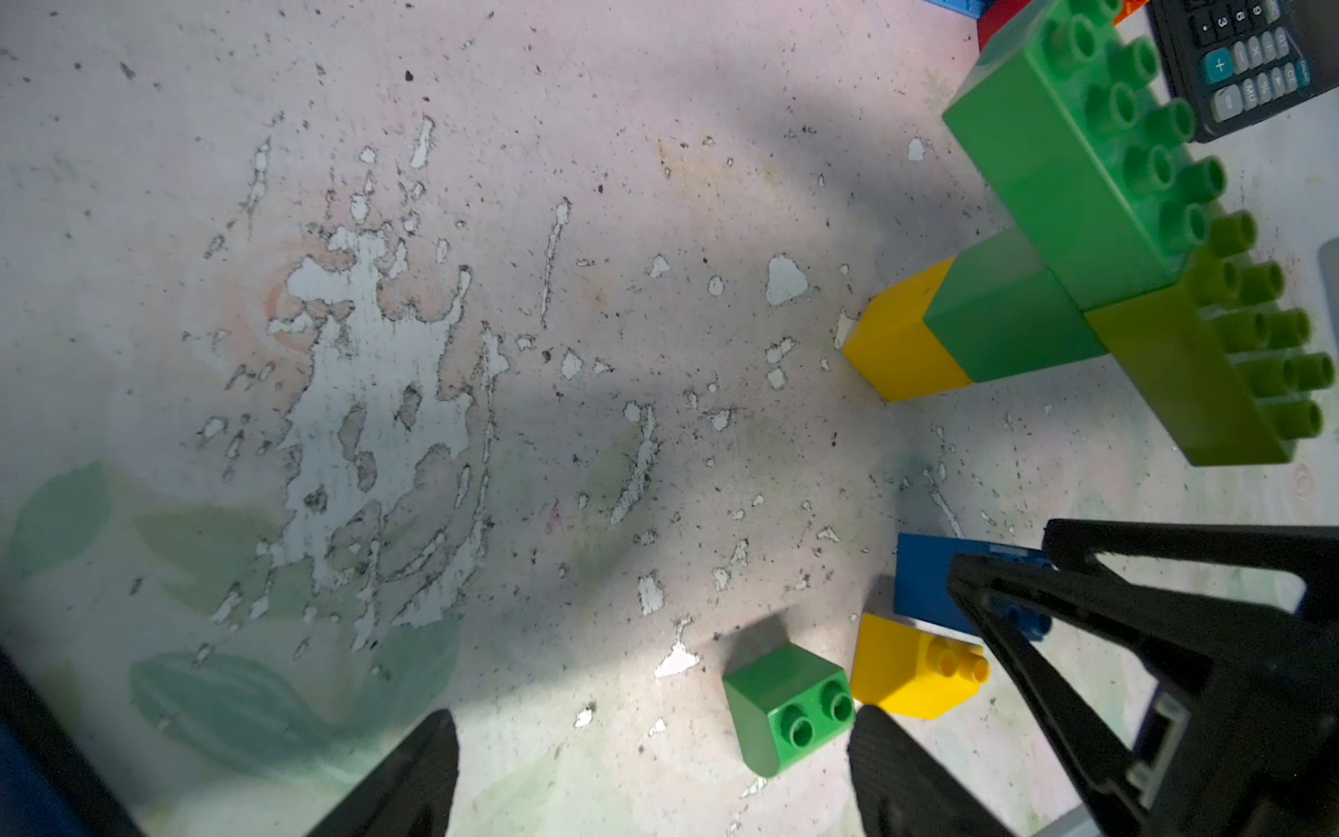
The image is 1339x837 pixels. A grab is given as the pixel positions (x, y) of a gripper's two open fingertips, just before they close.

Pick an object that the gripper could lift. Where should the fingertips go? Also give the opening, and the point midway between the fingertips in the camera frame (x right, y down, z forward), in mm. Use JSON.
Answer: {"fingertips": [[730, 799], [821, 621]], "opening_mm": 64, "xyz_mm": [44, 85, 165]}

